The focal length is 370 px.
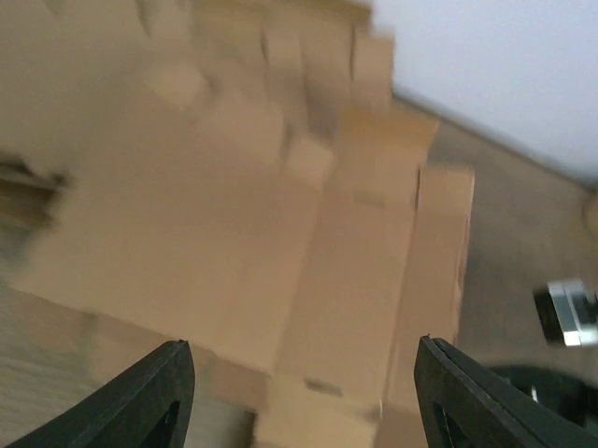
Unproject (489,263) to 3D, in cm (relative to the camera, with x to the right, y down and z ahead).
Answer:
(25.9, 5.1, 50.6)

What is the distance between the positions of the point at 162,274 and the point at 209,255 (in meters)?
0.040

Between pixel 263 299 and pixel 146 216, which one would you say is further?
pixel 263 299

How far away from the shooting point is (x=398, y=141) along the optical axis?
365 millimetres

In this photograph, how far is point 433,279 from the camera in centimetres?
31.3

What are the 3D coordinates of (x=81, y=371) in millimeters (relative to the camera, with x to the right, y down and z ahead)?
(-178, 116, 291)

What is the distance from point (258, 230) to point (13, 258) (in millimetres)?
204

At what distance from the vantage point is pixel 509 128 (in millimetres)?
638

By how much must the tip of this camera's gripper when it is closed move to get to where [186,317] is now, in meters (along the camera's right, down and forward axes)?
(-0.088, 0.033, 0.179)

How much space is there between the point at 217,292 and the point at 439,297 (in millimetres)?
182

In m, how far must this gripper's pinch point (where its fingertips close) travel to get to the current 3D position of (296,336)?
0.219

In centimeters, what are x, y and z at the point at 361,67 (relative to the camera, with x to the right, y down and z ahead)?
(8.0, -22.0, 50.2)

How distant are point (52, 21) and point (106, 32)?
46 mm

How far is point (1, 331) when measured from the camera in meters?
0.281

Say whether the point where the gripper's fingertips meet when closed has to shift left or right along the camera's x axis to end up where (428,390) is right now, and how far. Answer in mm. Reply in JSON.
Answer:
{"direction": "right", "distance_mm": 29}

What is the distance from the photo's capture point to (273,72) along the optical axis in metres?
0.449

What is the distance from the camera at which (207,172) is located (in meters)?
0.319

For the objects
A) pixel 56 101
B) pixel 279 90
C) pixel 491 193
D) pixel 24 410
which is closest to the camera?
pixel 24 410

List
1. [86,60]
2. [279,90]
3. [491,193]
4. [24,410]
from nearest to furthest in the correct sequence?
1. [24,410]
2. [86,60]
3. [279,90]
4. [491,193]

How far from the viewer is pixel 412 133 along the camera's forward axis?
1.192 ft

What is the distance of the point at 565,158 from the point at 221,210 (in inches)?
27.10

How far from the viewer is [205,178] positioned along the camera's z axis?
1.036 feet

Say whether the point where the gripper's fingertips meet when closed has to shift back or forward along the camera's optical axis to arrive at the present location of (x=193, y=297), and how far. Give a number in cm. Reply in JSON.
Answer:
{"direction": "forward", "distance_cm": 18.7}

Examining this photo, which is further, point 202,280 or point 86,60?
point 86,60

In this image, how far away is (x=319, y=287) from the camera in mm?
324

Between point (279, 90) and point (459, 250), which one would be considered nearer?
point (459, 250)

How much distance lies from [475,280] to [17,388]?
49.5 cm
